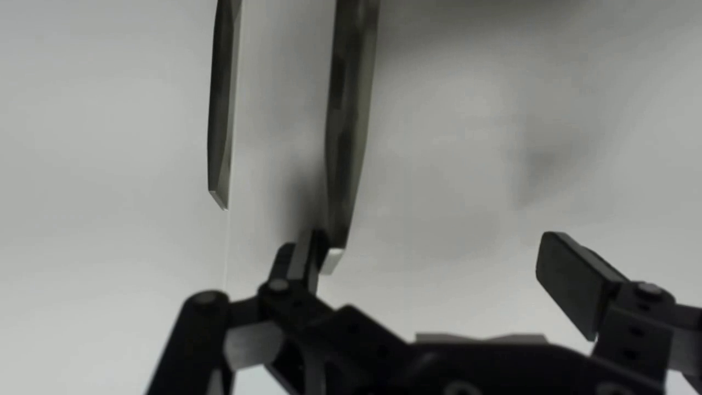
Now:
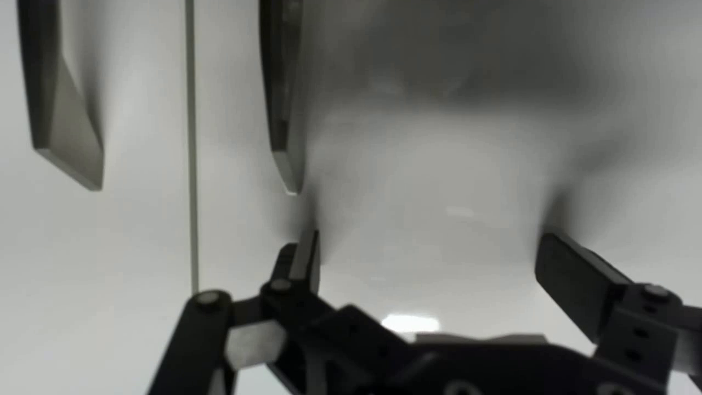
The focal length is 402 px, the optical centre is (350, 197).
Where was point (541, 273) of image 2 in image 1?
on the gripper
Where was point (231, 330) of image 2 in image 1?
on the gripper
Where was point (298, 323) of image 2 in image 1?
on the gripper
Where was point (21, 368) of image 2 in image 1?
[159, 306]
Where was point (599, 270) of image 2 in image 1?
on the gripper
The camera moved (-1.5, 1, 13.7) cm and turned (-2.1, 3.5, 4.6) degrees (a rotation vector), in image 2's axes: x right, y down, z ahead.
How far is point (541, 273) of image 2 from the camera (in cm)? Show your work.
In image 1: it moves with the camera, so can't triangulate
Estimated depth ≈ 16.0 cm
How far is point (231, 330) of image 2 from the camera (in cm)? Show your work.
In image 1: it moves with the camera, so can't triangulate
Estimated depth ≈ 10.3 cm
